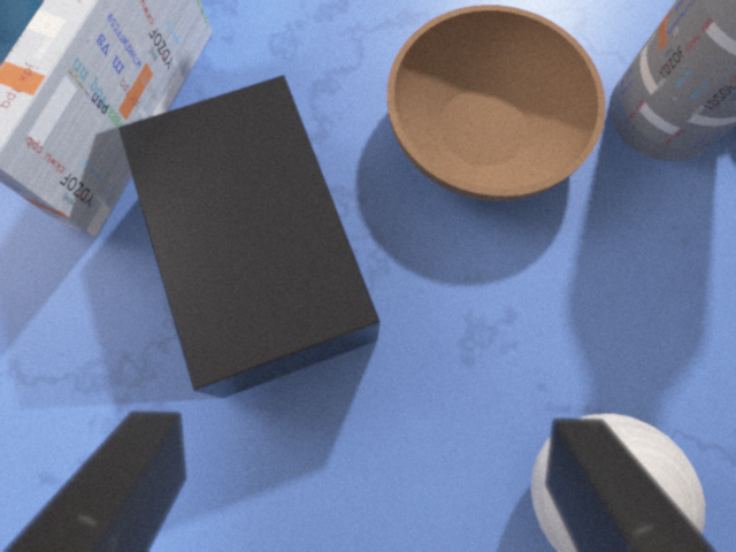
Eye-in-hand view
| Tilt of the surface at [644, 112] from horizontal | 90° |
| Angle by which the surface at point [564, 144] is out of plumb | 48° |
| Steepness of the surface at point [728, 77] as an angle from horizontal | 90° |
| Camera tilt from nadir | 16° |
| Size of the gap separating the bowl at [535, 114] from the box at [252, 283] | 44 millimetres |
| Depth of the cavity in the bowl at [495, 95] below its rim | 31 millimetres |
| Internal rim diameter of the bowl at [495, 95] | 105 millimetres |
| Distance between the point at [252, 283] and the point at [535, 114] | 190 millimetres |
